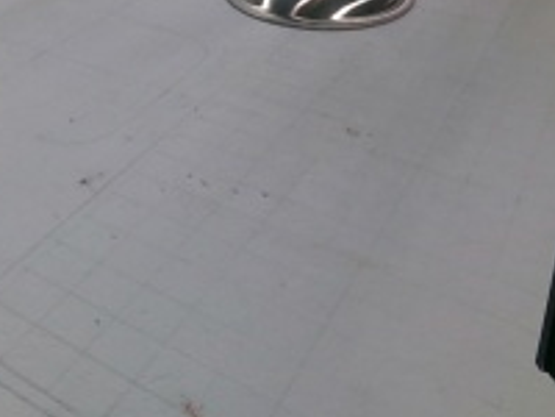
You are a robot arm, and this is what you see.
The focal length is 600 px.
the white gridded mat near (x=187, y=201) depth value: 0.287 m
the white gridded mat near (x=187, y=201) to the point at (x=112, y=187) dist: 0.038 m
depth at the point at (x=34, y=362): 0.211 m
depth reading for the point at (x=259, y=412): 0.206 m
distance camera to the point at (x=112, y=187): 0.289 m
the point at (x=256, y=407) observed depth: 0.208 m
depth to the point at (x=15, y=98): 0.346 m
